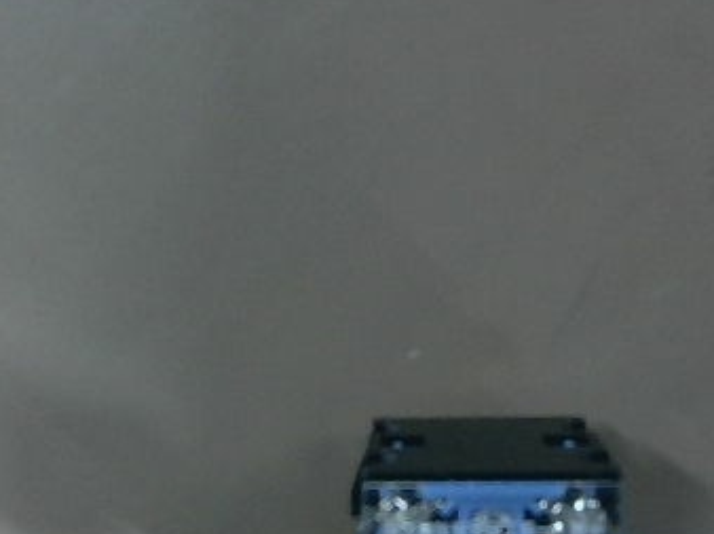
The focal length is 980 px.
From the camera's point of view, is the point at (182, 176) more than 300 mm away? (Y/N) N
How far is it from the point at (30, 241) over to the point at (603, 91)? Use a full sentence. The Euclidean distance from the point at (30, 241) to the point at (603, 91) measures 91 mm.
Could you estimate how far the point at (634, 296) is from the camera? Use a full sentence. The camera sees the point at (634, 296) at a depth of 149 mm.
If I'm looking through this camera, how far away is the point at (30, 241)? Use a full sentence. The estimated depth of the point at (30, 241) from the camera is 155 mm.
Give me the depth of the point at (96, 461). Use a full sentence. The camera's distance to the point at (96, 461) comes out to 160 mm.
How far away does the point at (28, 241) sit from the point where this was shot? Use a full sentence. The point at (28, 241) appears at a camera distance of 155 mm.
In this picture, how far from the camera is the point at (334, 340)? Use a full sentence. The depth at the point at (334, 340) is 154 mm.
depth of the point at (603, 91)
Use a full sentence. The point at (603, 91) is at a depth of 145 mm.
